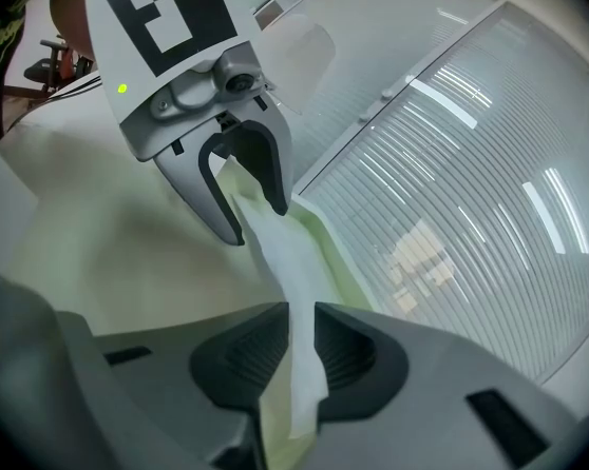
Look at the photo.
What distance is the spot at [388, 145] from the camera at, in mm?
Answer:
327 mm, roughly.
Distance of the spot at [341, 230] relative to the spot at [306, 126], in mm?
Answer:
Around 342 mm, point to point.
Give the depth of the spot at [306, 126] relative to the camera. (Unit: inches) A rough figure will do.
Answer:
Looks like 17 in.
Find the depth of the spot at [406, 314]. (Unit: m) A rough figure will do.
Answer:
Close to 0.32 m.
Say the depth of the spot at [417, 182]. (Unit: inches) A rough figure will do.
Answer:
Looks like 12 in.
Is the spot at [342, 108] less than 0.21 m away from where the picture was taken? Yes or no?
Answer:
No.
